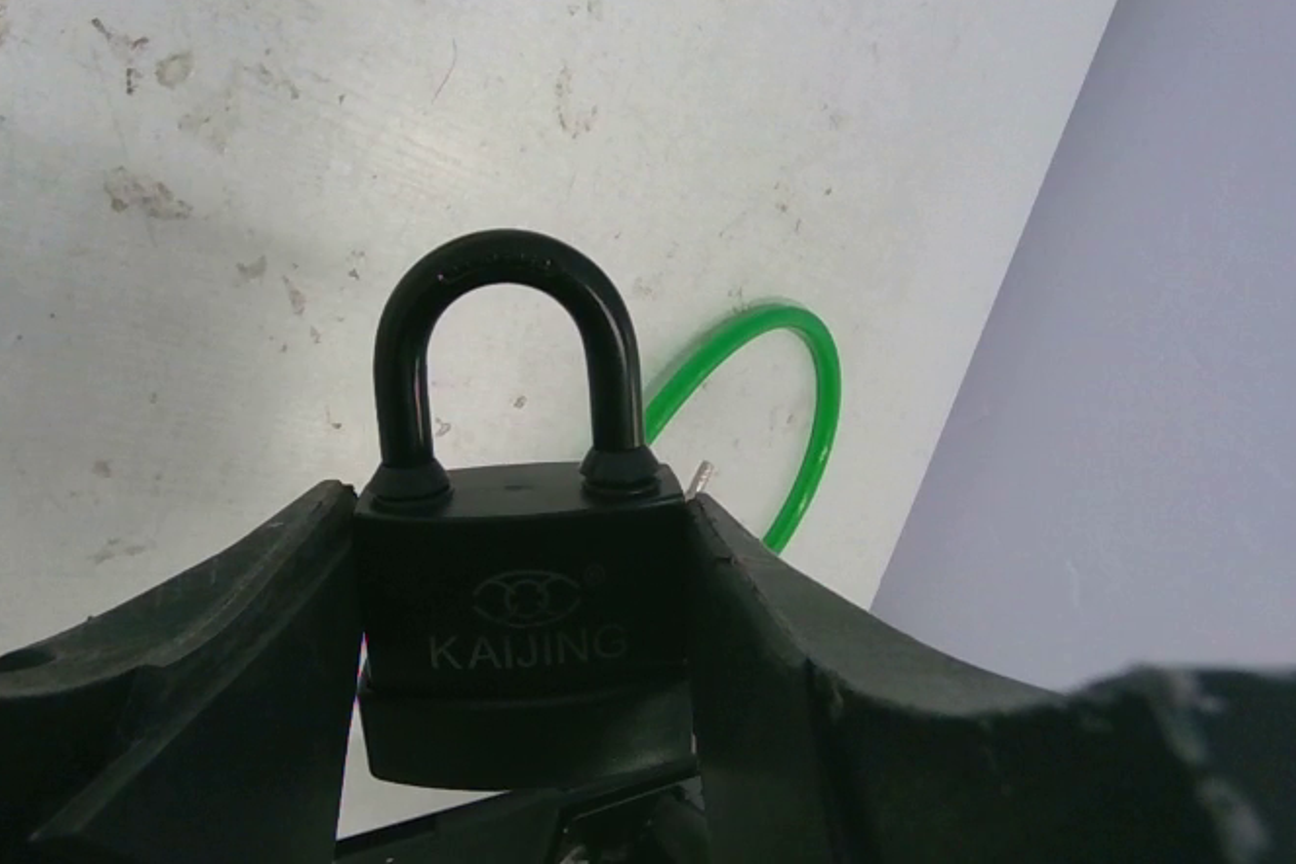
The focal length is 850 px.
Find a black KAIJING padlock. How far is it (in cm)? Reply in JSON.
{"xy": [518, 556], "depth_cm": 12.4}
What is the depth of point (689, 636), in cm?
12.5
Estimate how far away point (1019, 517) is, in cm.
68.8
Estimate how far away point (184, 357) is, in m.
0.234
